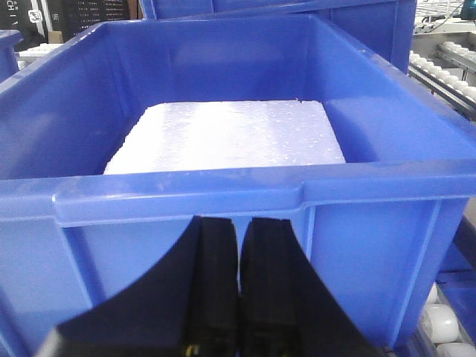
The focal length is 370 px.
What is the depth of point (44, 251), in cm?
21.0
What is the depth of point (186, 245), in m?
0.10
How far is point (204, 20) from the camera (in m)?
0.59
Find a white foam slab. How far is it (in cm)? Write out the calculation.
Pixel: (230, 137)
Edge pixels: (125, 139), (333, 129)
Size in pixels = √((333 - 125)² + (139 - 129)²) = 208 px
Real size ≈ 24.3 cm
Depth = focal length × real size / size in pixels = 370 × 24.3 / 208 = 43.2 cm
